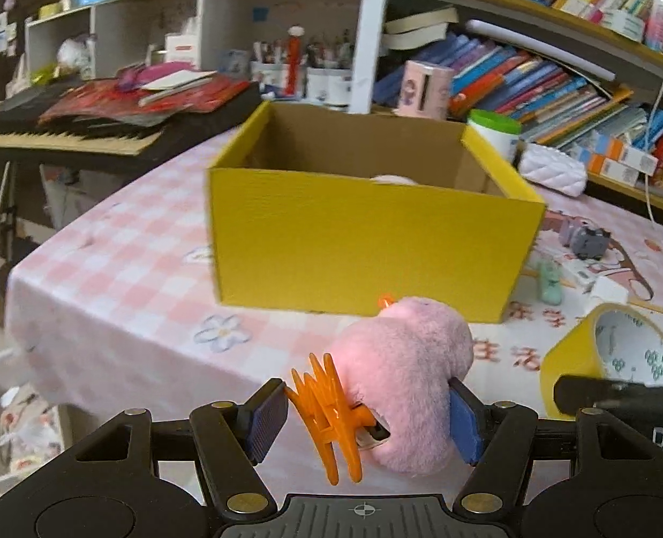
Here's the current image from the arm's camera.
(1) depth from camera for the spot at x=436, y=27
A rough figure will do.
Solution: around 65 centimetres
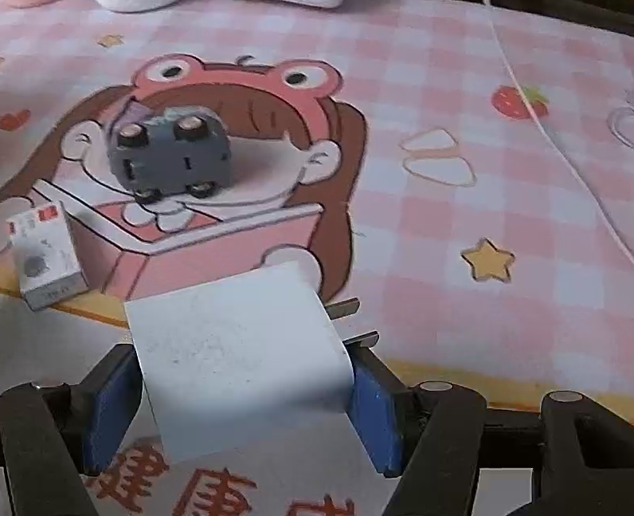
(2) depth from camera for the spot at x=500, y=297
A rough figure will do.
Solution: around 27 centimetres
